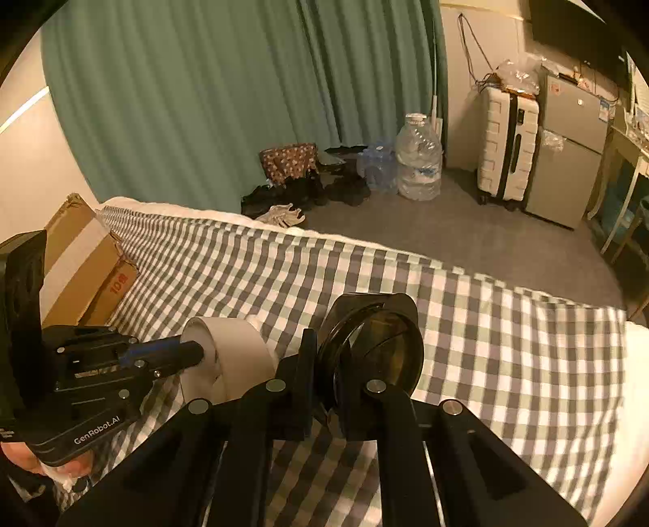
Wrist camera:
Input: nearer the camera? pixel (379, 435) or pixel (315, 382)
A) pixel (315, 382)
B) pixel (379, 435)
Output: B
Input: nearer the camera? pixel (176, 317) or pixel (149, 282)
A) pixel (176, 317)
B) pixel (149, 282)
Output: A
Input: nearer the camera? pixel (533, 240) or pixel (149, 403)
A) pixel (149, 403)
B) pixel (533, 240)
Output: A
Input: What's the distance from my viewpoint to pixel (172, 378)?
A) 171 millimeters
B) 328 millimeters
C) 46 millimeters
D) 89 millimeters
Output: A
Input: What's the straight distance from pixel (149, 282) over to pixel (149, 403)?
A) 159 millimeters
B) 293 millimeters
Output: A
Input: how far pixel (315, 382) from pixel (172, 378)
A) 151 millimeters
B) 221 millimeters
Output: A
